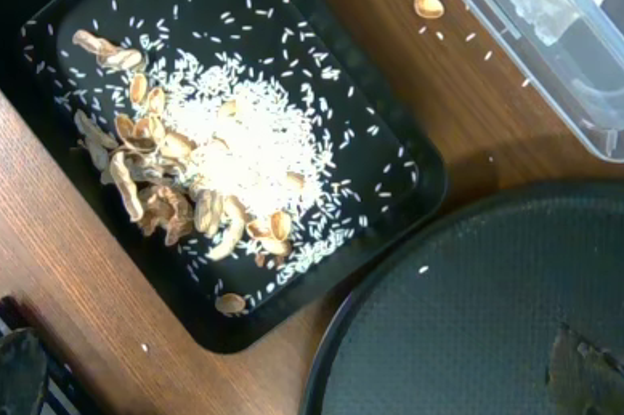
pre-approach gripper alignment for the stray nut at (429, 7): right: 85 millimetres / up: 18 millimetres
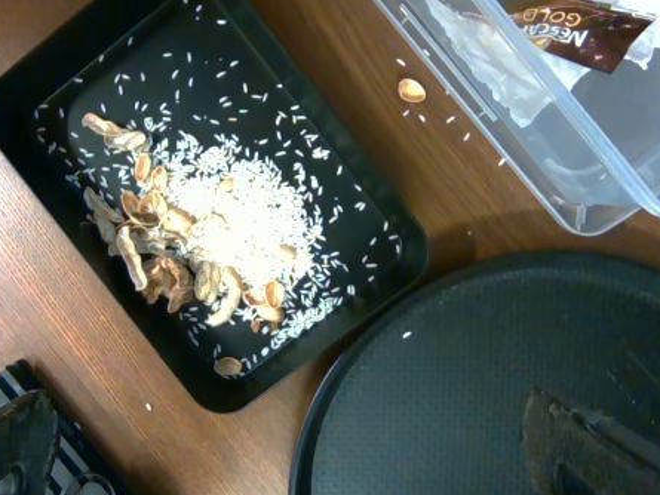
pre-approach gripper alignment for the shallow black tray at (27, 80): left: 183 millimetres / up: 29 millimetres
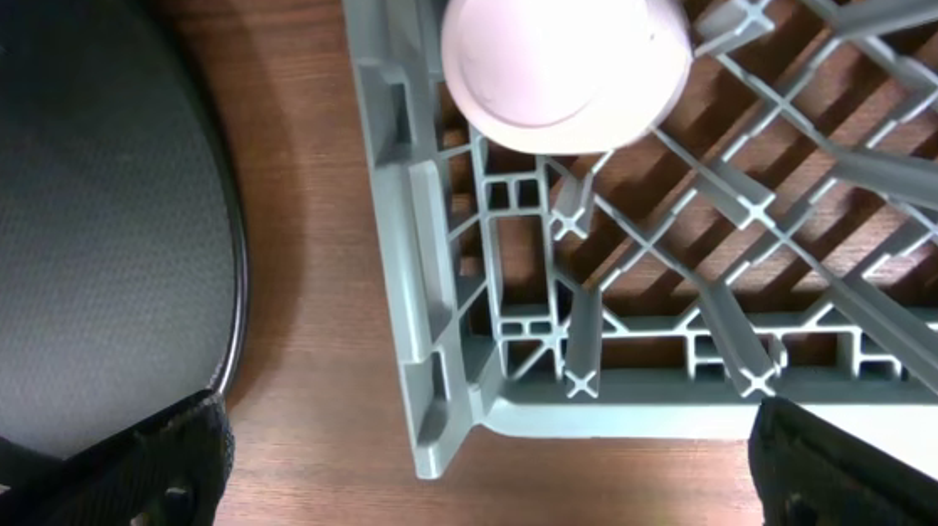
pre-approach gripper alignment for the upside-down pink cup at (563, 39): right: 20 millimetres / up: 55 millimetres
